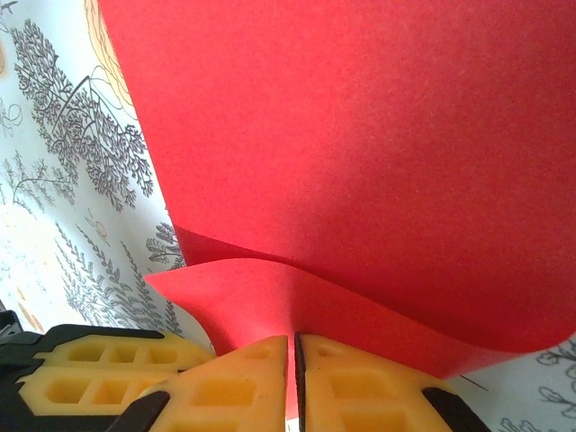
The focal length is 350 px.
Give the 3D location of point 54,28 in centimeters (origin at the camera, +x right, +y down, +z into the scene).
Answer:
(-7.3, -5.8, 10.7)

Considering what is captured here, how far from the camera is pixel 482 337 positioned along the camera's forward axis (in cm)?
6.0

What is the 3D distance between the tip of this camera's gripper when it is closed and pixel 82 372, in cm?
6.7

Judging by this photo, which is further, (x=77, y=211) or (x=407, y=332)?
(x=77, y=211)

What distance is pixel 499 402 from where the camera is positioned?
2.54 inches

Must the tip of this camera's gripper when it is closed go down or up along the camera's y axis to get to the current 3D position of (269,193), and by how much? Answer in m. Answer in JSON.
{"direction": "up", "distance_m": 0.041}

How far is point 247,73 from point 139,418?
0.206 ft

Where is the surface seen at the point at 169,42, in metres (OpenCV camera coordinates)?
(-0.027, -0.038, 0.076)

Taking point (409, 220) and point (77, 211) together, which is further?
point (77, 211)

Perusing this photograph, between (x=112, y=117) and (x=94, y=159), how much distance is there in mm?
27

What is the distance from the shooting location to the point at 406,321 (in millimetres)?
68

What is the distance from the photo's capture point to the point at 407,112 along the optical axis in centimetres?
5.3

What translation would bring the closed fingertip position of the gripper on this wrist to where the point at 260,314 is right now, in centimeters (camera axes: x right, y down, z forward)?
(-1.0, -0.8, 0.4)

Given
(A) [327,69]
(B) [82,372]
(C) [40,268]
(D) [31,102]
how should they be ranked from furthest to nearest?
(C) [40,268], (D) [31,102], (B) [82,372], (A) [327,69]

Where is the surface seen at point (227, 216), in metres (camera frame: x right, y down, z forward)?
(-0.016, 0.000, 0.090)

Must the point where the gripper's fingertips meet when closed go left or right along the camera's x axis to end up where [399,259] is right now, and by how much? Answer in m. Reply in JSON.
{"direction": "right", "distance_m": 0.019}

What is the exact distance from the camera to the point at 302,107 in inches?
2.49

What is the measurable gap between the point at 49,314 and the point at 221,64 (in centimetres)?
33.3

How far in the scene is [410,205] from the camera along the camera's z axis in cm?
5.8

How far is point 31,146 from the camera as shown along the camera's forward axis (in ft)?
0.53

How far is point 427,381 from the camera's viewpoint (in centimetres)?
6.5

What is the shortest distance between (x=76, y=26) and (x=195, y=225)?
66 mm

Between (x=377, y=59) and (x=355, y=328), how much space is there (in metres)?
0.05

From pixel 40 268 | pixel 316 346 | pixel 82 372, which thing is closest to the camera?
pixel 316 346

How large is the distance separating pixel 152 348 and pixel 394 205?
105 millimetres

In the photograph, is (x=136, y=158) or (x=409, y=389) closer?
(x=409, y=389)

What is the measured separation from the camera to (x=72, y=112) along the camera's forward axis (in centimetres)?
12.2
